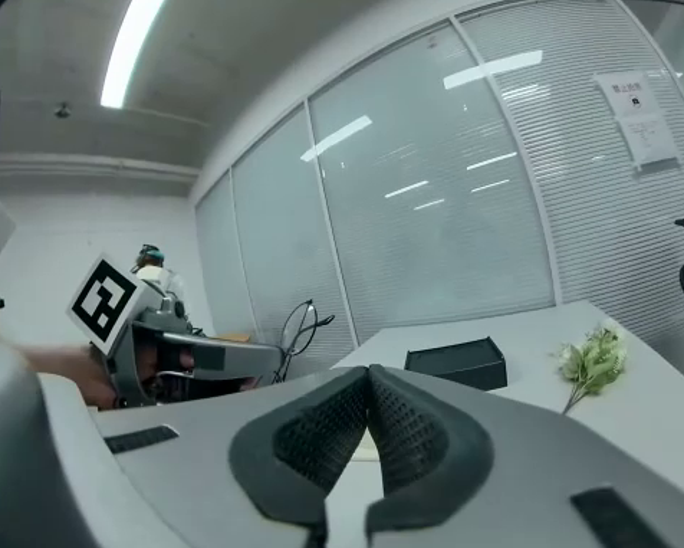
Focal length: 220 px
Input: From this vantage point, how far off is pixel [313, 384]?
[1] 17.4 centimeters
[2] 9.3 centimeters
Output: 2
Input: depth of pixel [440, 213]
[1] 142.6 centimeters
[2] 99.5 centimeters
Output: 2
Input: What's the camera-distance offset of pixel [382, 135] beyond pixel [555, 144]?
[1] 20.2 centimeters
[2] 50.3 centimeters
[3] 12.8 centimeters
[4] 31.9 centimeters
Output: 2
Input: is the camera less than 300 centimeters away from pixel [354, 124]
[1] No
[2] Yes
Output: 2
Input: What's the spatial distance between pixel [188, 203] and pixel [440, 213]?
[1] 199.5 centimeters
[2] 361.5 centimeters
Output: 2
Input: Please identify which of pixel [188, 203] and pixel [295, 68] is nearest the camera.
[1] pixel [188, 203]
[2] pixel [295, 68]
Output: 2
